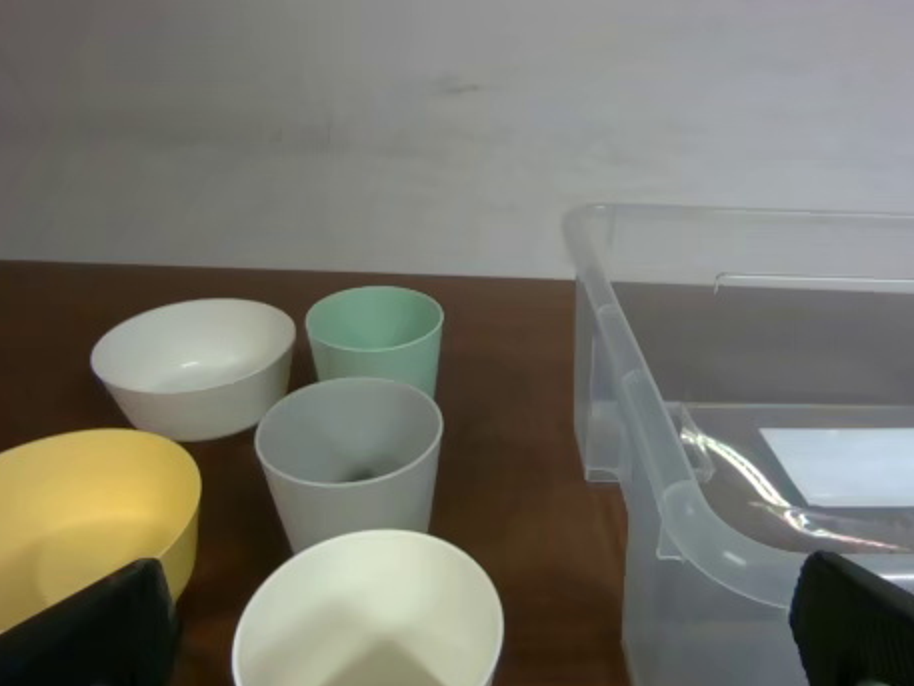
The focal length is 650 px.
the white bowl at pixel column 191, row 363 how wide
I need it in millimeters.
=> Roughly 112 mm.
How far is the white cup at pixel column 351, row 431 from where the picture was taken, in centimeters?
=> Maybe 31.1 cm.
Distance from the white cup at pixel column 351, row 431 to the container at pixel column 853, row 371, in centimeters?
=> Looks like 32.9 cm.
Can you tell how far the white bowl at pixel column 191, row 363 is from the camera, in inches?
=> 17.7 in, roughly.
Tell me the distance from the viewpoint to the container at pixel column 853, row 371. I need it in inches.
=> I'd say 16.9 in.
